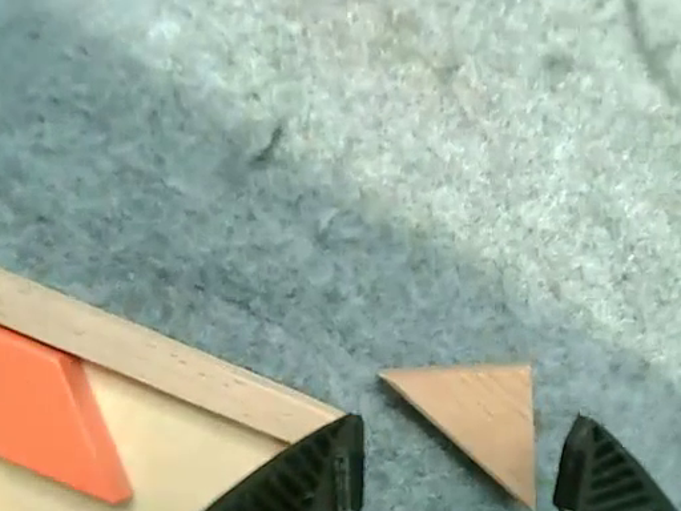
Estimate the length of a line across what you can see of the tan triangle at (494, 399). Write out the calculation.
Actual size ≈ 2.4 cm
Edges: (455, 443), (526, 364)
Apparent size = √((526 - 455)² + (443 - 364)²) = 106 px
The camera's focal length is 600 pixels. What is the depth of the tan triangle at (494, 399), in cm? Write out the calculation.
Distance from the camera = focal length · actual size / apparent size = 600 · 2.4 / 106 = 13.6 cm
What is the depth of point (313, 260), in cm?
14.1
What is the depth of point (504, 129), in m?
0.143
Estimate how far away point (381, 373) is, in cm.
13.9
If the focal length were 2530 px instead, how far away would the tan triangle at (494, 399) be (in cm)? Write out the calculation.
Distance from the camera = focal length · actual size / apparent size = 2530 · 2.4 / 106 = 57.3 cm
